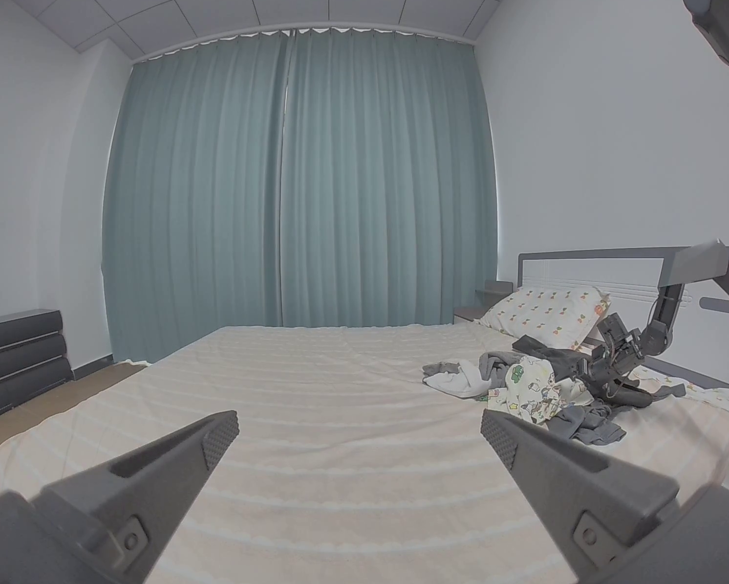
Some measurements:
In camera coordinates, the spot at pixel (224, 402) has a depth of 61cm.
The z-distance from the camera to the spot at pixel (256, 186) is 163cm.
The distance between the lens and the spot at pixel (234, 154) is 160cm.
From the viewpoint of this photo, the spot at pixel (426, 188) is 177cm away.
